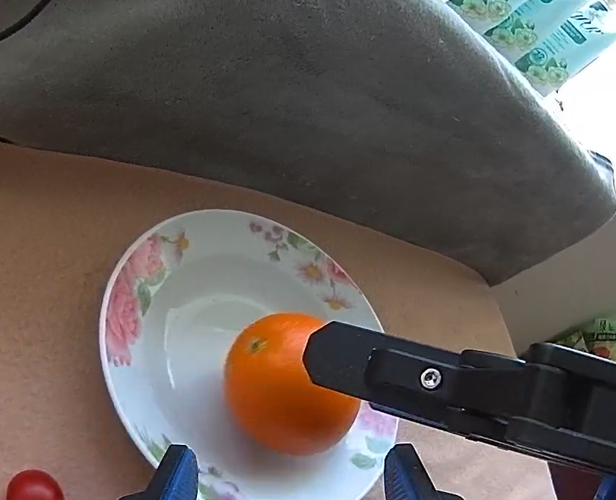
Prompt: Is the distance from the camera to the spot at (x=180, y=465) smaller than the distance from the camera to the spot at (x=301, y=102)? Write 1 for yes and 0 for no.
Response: 1

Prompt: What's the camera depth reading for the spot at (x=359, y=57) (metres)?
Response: about 0.234 meters

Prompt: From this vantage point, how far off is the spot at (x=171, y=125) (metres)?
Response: about 0.240 meters

